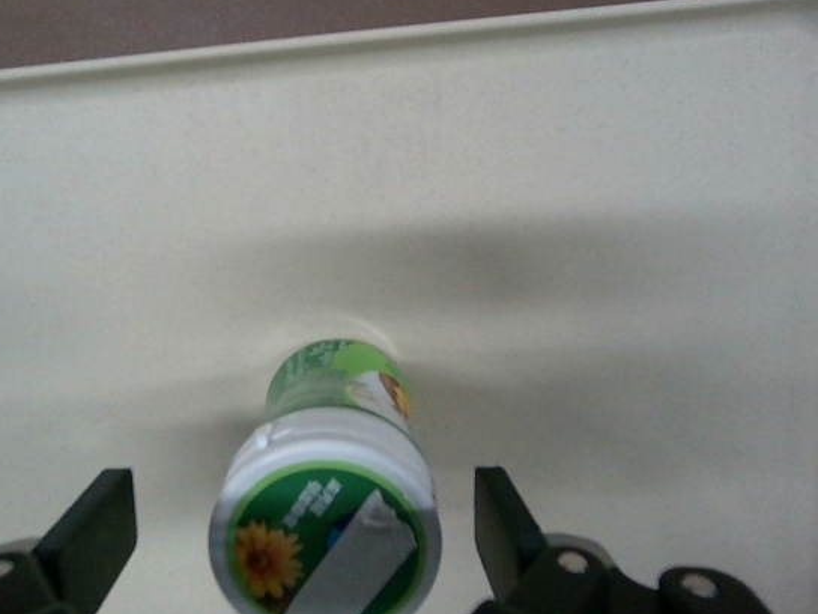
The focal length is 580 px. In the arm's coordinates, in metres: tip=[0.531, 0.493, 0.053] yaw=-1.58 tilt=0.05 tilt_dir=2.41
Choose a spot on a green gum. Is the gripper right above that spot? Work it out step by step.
Green gum: pixel (325, 512)
Going straight down, the gripper lands at: (307, 472)
Error right in the picture: about 0.007 m
Error up in the picture: about 0.003 m
Picture right, in the arm's axes = (cos(yaw), sin(yaw)) = (cos(-1.58), sin(-1.58)) = (-0.009, -1.000)
Picture up, in the arm's axes = (-sin(yaw), cos(yaw)) = (1.000, -0.009)
Move = error right * picture right + error up * picture up = 0.007 * (-0.009, -1.000) + 0.003 * (1.000, -0.009) = (0.003, -0.007) m
Target = tip + move = (0.531, 0.493) + (0.003, -0.007) = (0.534, 0.486) m
Distance to move = sqrt(0.003^2 + (-0.007)^2) = 0.008 m
Lined up (within 0.02 m)? 0.008 < 0.02, so yes
